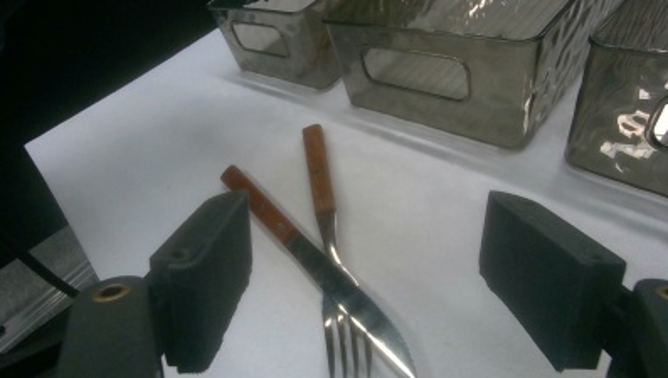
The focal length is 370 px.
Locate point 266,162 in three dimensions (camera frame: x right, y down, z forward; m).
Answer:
(-0.055, -0.022, 0.299)

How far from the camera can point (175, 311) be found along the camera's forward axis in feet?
0.223

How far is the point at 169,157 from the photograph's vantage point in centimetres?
34.6

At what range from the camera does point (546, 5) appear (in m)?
0.337

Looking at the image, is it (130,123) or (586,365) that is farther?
(130,123)

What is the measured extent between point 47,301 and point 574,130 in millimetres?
1468

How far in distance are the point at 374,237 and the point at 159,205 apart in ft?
0.613

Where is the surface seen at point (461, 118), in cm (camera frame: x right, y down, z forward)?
(8.4, -4.7, 24.1)

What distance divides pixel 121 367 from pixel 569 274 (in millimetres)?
75

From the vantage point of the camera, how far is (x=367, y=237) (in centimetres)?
22.1

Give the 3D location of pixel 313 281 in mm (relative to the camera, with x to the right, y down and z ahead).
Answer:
(-12, 53, 211)

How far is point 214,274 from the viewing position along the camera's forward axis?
75 mm

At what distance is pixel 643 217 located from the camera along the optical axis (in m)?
0.182

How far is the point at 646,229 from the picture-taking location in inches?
7.01

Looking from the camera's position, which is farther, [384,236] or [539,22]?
[539,22]

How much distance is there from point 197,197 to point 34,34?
0.871 meters

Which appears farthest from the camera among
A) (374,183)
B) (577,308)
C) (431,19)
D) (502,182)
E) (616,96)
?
(431,19)

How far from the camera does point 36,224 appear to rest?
3.675ft

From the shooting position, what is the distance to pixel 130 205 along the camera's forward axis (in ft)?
1.020

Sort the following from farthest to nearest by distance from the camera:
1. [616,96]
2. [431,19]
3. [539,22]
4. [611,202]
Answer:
[431,19] > [539,22] > [611,202] > [616,96]

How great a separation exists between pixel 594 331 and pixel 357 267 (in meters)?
0.147

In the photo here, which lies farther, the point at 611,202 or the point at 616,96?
the point at 611,202

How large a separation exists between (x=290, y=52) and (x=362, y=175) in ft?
0.509
